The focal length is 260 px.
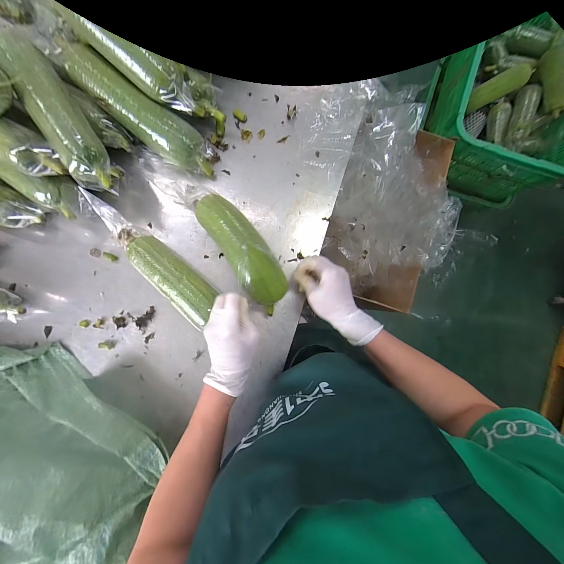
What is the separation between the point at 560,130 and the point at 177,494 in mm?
1324

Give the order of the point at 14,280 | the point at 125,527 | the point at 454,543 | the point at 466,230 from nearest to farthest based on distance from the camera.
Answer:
the point at 454,543, the point at 125,527, the point at 14,280, the point at 466,230

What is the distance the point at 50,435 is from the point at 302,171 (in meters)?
0.58

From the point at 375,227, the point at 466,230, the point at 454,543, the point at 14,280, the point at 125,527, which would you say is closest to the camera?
the point at 454,543

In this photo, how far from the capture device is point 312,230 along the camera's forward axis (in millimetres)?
469

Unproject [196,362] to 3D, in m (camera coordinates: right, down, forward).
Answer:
(-0.146, 0.139, 0.450)

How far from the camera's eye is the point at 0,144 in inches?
13.81

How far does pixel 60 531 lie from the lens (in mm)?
364

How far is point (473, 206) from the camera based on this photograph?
1.02 m

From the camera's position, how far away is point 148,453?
1.266 feet

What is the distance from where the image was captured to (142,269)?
40.3 centimetres

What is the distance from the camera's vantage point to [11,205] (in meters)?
0.41

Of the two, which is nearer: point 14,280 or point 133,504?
point 133,504

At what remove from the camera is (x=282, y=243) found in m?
0.47

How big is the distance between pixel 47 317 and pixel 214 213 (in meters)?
0.35

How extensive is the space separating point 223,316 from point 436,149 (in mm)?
775

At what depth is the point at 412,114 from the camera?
1.347 ft

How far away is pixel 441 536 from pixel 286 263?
1.215ft

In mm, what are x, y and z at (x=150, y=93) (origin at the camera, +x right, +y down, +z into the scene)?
(-195, -279, 388)

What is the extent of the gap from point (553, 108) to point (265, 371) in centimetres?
113.3

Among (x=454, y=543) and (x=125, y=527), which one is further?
(x=125, y=527)

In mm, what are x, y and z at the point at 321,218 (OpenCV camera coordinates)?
(71, -115, 473)

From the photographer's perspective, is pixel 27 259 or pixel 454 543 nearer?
pixel 454 543
